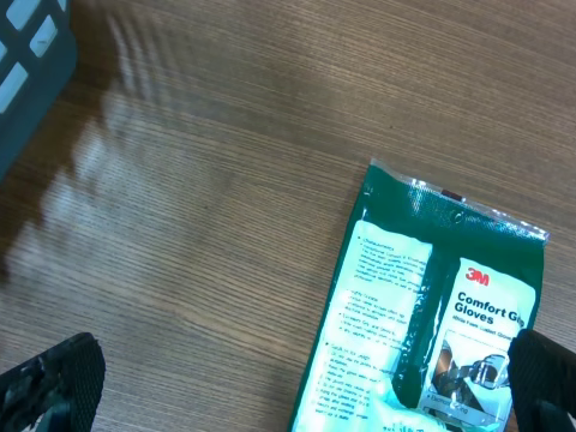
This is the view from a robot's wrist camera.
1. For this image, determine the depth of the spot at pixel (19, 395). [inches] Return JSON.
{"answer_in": 2.7}
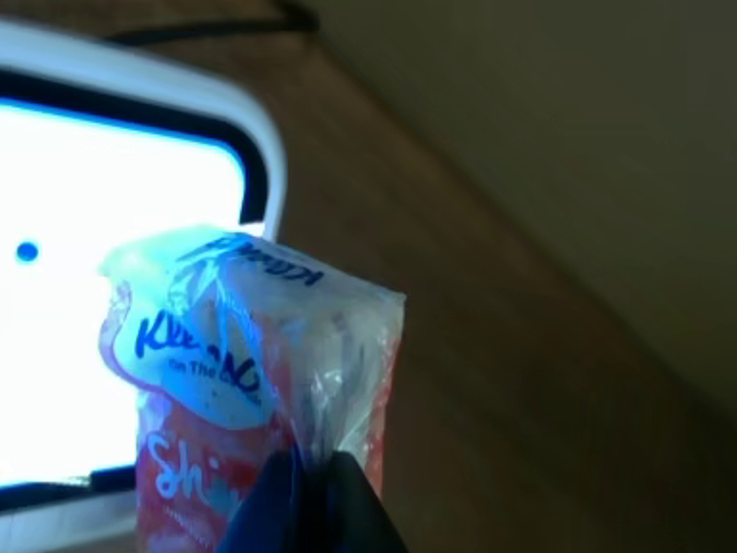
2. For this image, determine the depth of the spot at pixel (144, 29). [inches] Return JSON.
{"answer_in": 8.3}
